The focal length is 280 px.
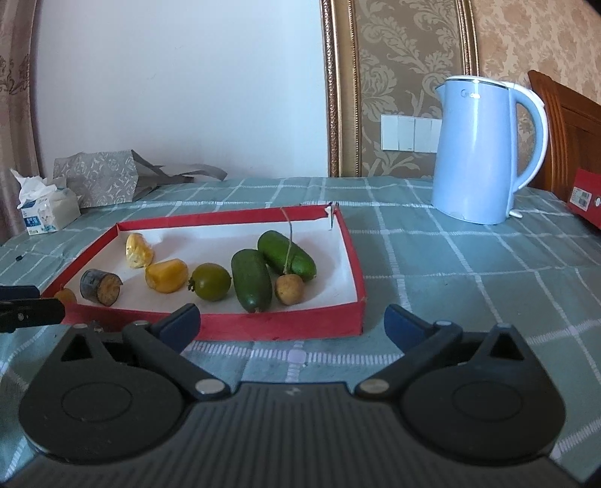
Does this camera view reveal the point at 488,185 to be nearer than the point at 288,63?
Yes

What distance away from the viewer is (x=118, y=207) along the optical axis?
53.5 centimetres

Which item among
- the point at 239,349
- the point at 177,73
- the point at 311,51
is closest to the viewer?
the point at 239,349

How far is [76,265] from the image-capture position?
26.4 cm

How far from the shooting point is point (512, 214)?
14.27 inches

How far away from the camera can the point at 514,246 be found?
0.30 m

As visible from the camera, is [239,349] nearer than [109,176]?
Yes

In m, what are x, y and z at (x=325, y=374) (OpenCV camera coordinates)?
(0.023, 0.093, 0.175)

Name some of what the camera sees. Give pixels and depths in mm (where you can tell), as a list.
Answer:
- red box (586, 199)
- checked green cloth (469, 285): 243 mm
- light blue kettle (484, 150): 342 mm
- tissue pack (45, 208)
- grey bag (97, 180): 530 mm
- brown stemmed fruit (288, 288): 228 mm

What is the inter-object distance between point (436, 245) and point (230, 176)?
2.141 feet

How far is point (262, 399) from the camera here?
0.05 m

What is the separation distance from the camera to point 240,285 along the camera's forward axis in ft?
0.76

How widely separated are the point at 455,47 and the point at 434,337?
0.77 metres

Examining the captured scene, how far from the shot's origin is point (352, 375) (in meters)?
0.17

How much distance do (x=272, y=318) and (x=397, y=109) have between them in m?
0.62

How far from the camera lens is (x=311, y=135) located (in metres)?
0.74

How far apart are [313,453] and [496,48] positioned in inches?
37.76

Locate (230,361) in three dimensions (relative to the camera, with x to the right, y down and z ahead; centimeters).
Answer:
(-4.5, 9.1, 18.8)
